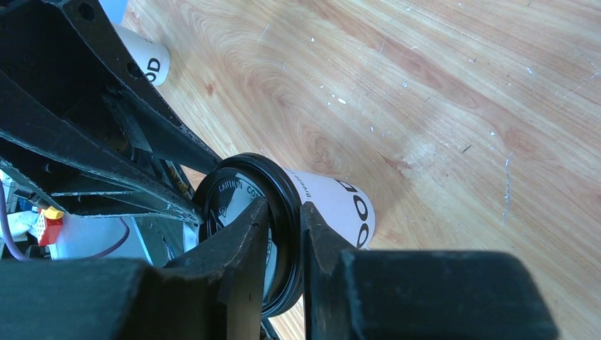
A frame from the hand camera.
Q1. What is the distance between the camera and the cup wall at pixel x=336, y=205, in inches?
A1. 7.7

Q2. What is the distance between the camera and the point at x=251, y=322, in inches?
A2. 3.8

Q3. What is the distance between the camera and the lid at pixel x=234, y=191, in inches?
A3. 6.4

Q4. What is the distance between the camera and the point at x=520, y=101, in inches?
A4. 7.1

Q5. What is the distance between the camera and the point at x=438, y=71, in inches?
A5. 8.3

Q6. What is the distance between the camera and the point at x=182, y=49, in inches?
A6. 17.0

